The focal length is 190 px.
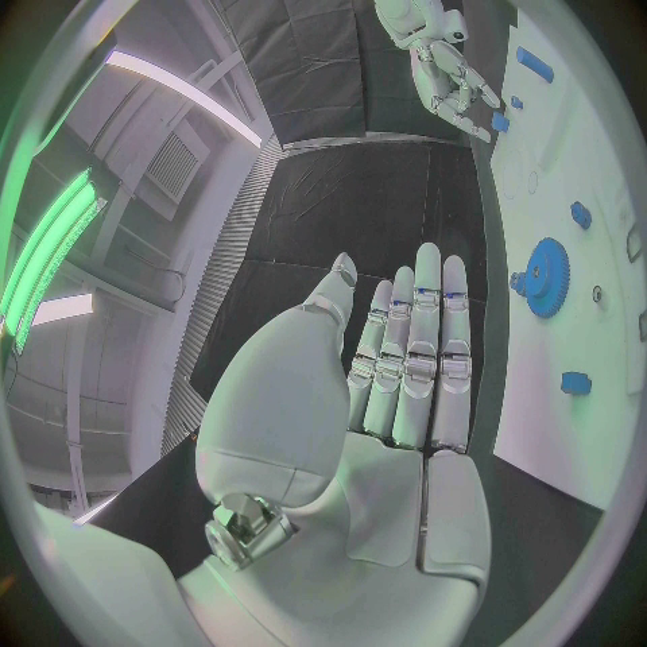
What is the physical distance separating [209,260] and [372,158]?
4.373 feet

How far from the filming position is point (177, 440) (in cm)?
111.3

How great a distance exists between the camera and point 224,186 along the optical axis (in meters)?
1.325

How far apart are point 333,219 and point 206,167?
1494 mm

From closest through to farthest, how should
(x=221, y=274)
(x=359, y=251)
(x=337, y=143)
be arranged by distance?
1. (x=359, y=251)
2. (x=337, y=143)
3. (x=221, y=274)

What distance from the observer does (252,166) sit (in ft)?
4.305

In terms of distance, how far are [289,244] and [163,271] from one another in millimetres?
1410

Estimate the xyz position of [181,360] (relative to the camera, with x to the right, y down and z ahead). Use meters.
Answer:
(-1.218, 0.238, 1.244)

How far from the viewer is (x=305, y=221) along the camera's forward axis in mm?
900

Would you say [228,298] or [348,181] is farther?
[228,298]

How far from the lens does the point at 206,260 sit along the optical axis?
133.6 centimetres

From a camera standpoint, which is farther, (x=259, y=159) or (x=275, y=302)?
(x=259, y=159)

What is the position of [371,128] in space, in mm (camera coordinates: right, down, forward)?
(263, -927, 827)

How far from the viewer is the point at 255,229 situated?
3.528 ft

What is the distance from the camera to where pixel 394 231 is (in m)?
0.698

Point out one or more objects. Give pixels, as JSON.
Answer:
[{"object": "gear", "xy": [546, 276]}]

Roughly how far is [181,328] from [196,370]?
0.469 meters

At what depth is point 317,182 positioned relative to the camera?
92.5 cm
